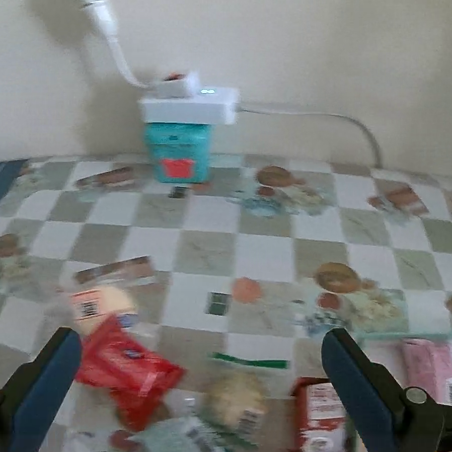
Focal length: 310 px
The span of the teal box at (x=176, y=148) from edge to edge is 0.077 metres.
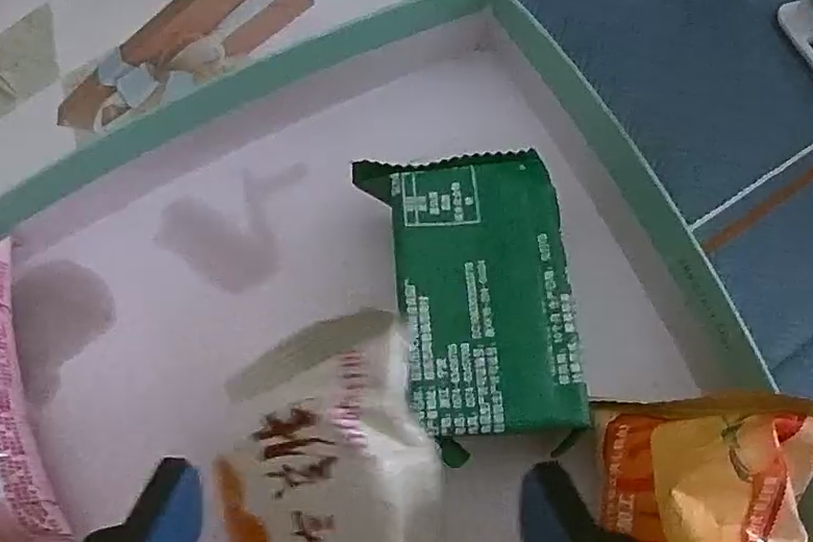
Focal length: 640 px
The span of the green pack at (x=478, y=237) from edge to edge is 0.040 metres.
